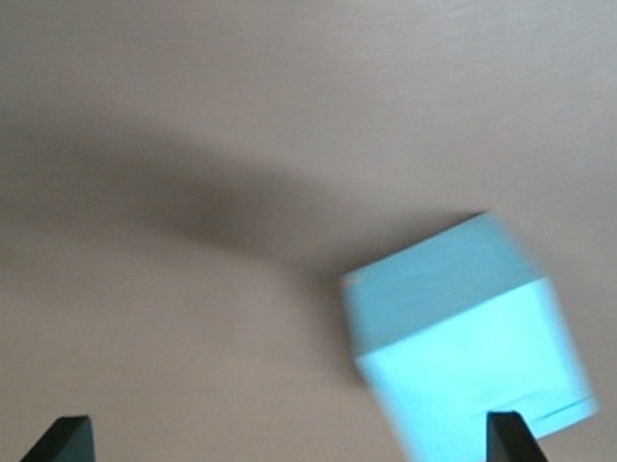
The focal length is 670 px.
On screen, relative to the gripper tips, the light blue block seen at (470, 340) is higher.
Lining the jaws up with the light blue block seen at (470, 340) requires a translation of 5.4cm right and 0.2cm up.
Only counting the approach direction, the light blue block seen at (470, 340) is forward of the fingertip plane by 4.9cm.
